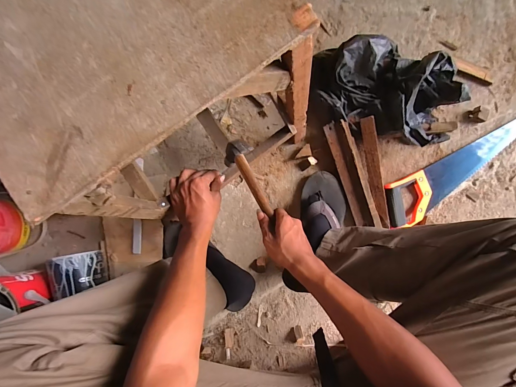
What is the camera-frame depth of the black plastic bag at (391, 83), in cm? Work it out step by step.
Edge pixels: (314, 60), (469, 99)
True span parallel to the image plane: about 36.5 cm
Apparent span = sqrt((469 - 314)^2 + (99 - 60)^2) = 160 px
Focal length: about 270 px
Distance from the camera = focal length * true span / apparent span = 270 * 36.5 / 160 = 61.6 cm
